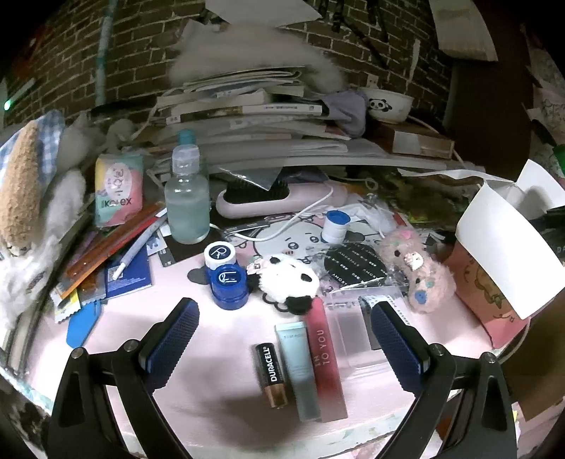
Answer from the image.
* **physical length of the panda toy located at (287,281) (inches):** 2
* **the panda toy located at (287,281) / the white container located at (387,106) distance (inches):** 14
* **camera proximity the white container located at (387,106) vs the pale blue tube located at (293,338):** pale blue tube
